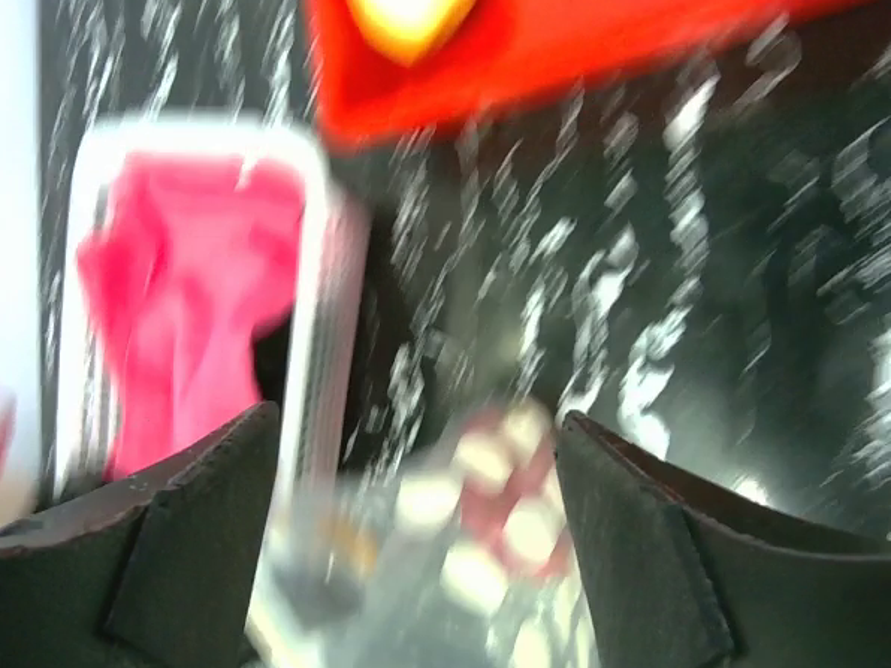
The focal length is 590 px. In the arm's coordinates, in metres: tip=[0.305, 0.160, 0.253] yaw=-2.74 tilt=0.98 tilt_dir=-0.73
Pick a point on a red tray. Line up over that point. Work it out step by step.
Red tray: at (537, 35)
Where the gripper would land: (632, 369)
Gap right in the picture ~ -0.053 m
Gap up in the picture ~ 0.210 m
Picture right, in the arm's axes = (cos(yaw), sin(yaw)) = (cos(-2.74), sin(-2.74)) = (-0.920, -0.391)
Picture up, in the arm's axes = (-sin(yaw), cos(yaw)) = (0.391, -0.920)
Move = gap right * picture right + gap up * picture up = -0.053 * (-0.920, -0.391) + 0.210 * (0.391, -0.920) = (0.131, -0.172) m
Target = tip + move = (0.305, 0.160) + (0.131, -0.172) = (0.436, -0.012) m
Length of the move = sqrt(0.131**2 + (-0.172)**2) = 0.216 m
Lined up before the move (within 0.02 m)? 0.216 >= 0.02, so no
